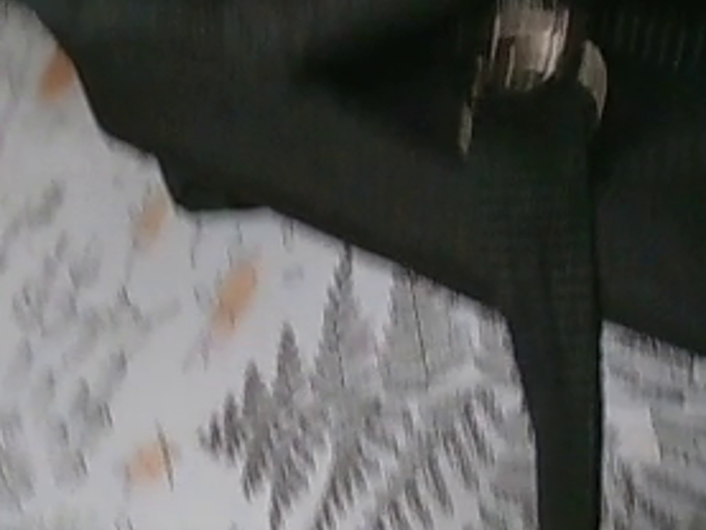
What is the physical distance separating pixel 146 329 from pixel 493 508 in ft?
0.420

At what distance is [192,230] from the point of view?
261mm

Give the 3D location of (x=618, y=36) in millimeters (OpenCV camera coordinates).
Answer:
(21, -18, 80)

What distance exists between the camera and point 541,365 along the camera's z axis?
78 mm

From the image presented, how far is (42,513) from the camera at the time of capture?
25.3 centimetres

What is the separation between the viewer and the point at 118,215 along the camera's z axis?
295mm

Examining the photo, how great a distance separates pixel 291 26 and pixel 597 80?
2.7 cm

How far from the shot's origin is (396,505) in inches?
6.64

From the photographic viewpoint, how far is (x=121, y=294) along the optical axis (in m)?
0.274

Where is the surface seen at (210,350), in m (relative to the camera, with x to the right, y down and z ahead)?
(-0.033, 0.020, 0.230)

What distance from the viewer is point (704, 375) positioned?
0.139m

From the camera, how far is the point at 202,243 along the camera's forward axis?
254mm

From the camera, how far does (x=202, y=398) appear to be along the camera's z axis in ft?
0.735

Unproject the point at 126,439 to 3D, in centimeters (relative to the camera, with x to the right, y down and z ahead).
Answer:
(-5.5, 4.3, 24.0)
